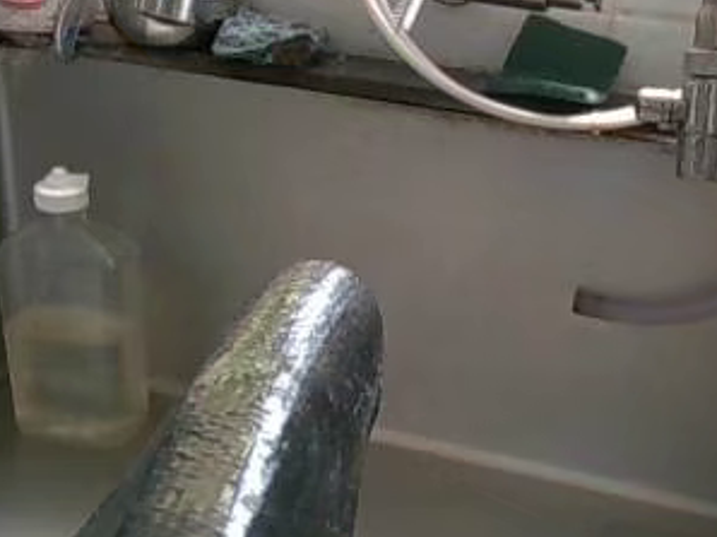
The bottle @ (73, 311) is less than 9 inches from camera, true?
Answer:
no
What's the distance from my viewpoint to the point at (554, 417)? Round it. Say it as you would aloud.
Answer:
twenty-three inches
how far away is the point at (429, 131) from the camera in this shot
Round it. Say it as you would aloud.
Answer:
twenty-one inches
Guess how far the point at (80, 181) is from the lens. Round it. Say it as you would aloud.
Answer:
twenty-two inches
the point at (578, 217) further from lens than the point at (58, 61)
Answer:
no
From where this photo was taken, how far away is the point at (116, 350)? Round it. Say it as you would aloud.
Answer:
twenty-four inches
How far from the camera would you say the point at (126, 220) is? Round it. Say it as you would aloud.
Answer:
twenty-five inches
